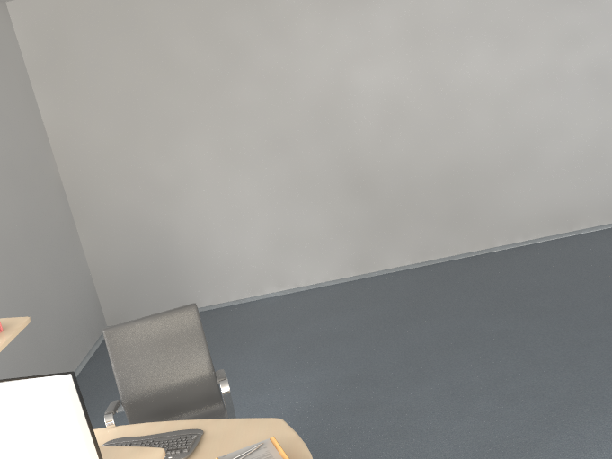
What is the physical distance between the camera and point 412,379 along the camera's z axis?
5026 mm

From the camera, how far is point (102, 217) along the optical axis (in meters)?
7.15

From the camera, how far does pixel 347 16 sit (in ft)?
21.8

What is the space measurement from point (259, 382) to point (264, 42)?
9.49 ft

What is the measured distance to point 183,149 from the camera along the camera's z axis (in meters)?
6.97

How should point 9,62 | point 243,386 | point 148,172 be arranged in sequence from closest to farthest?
1. point 243,386
2. point 9,62
3. point 148,172

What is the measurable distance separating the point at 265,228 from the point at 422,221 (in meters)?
1.40

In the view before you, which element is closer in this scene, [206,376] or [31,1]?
[206,376]

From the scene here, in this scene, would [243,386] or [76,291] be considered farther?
[76,291]

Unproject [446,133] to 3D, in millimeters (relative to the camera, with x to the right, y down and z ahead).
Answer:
(1205, -825, 6862)

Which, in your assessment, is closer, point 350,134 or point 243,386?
point 243,386

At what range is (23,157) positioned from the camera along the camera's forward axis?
640 cm

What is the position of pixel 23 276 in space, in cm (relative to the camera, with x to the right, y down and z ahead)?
(-210, 35, 594)

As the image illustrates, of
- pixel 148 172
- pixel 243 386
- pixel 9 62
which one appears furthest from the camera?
pixel 148 172

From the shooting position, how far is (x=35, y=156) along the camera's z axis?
6.63 metres

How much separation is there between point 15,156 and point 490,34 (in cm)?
396

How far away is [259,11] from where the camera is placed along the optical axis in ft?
21.8

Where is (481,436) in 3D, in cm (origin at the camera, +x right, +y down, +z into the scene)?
(93, 110, 421)

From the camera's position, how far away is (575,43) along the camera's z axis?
6637 mm

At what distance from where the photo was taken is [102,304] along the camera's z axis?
736cm

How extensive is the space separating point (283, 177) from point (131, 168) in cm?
134

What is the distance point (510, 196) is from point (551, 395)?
284cm

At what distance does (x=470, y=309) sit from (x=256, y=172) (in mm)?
2262
